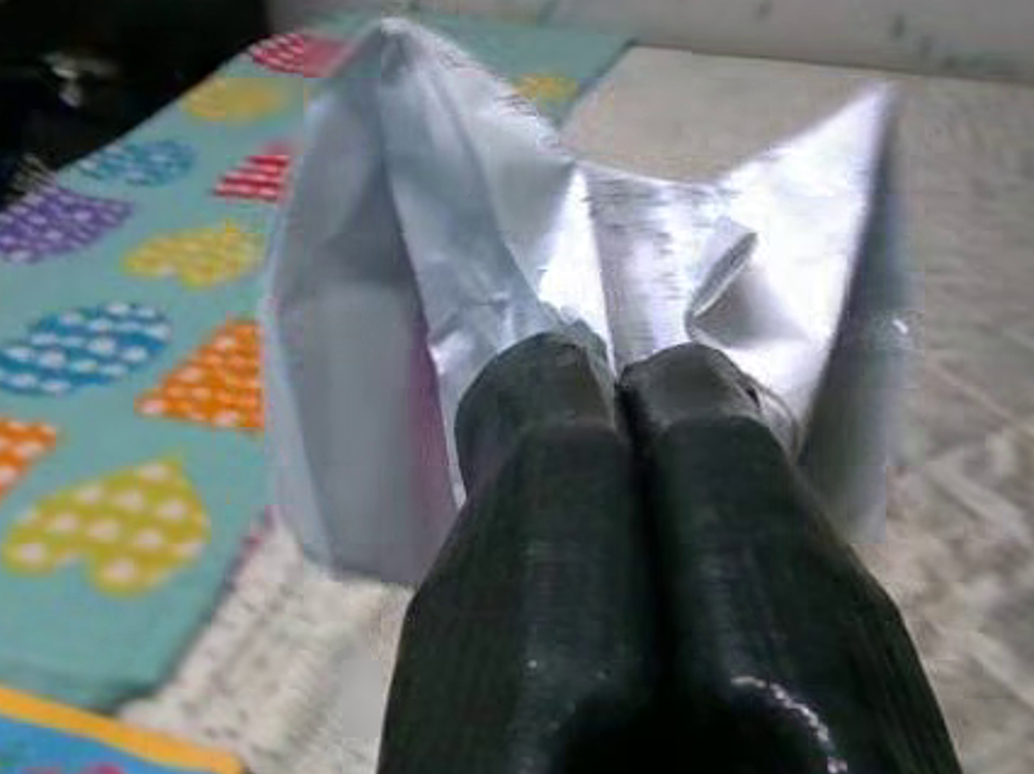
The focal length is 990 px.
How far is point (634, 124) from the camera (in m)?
1.18
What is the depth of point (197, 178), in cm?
104.2
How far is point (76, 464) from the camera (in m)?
0.68
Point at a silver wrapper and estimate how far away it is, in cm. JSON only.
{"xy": [396, 287], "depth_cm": 13.1}
